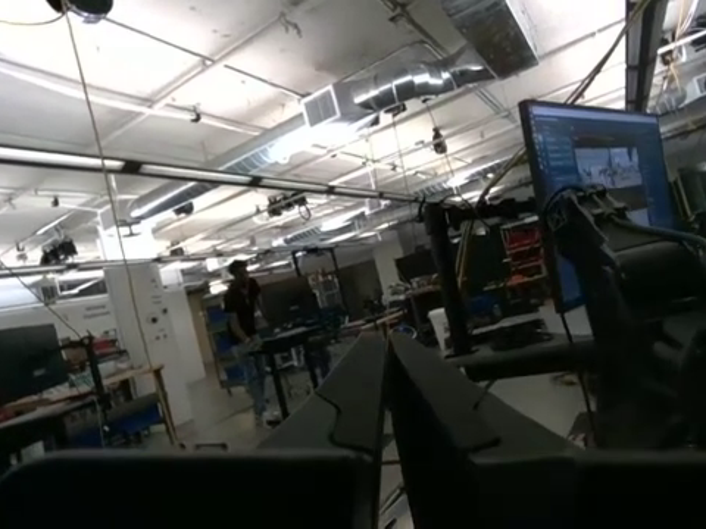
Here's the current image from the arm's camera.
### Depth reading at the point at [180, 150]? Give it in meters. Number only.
4.38

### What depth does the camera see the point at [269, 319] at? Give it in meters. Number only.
4.70

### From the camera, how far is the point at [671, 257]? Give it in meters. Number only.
0.44

